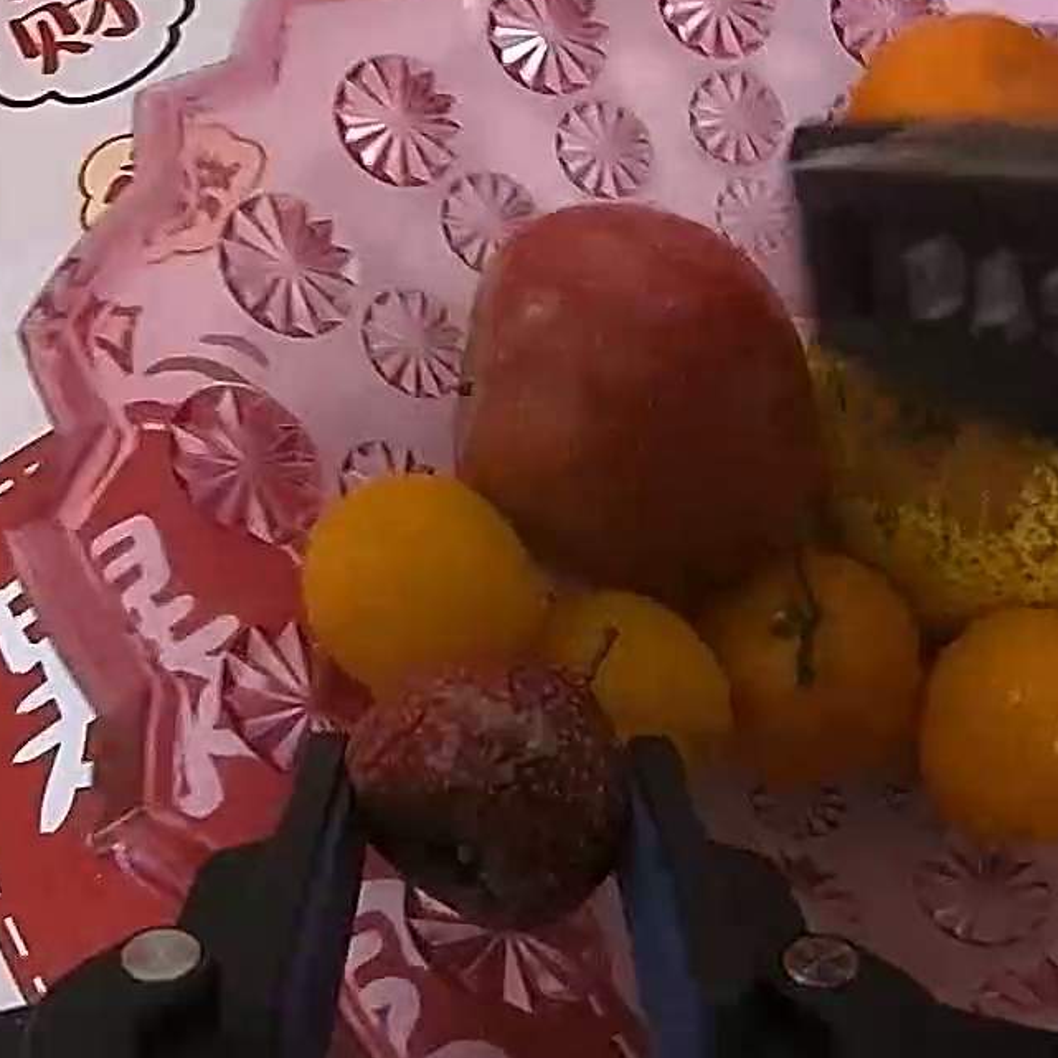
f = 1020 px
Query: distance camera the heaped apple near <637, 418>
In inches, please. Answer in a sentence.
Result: The heaped apple near <637, 418> appears at a camera distance of 5.6 inches.
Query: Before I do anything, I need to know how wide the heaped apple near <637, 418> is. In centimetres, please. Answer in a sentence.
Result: The heaped apple near <637, 418> measures 5.7 centimetres across.
